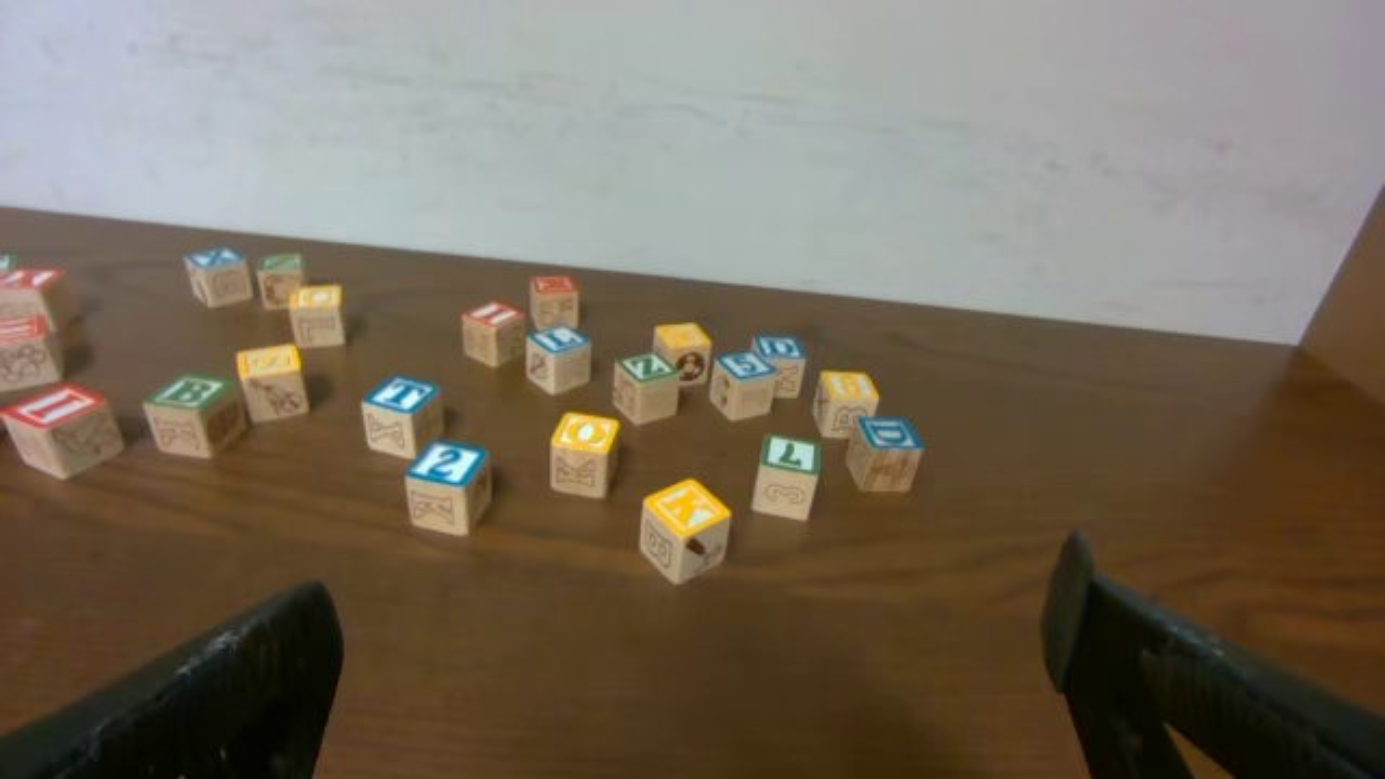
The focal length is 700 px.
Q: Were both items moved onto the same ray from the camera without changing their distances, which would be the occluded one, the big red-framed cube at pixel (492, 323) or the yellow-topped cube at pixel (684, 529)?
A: the big red-framed cube
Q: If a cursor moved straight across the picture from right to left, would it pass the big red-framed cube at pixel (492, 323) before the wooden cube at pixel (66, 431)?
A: yes
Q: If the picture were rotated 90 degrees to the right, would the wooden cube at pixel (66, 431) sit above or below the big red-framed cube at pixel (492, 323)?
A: above
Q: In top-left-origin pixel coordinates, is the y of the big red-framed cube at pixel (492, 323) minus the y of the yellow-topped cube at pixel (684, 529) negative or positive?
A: negative
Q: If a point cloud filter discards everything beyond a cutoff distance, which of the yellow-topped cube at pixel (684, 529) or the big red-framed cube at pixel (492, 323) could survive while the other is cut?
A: the yellow-topped cube
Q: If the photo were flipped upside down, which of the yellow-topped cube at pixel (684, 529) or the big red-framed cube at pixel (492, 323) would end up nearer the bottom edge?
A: the big red-framed cube
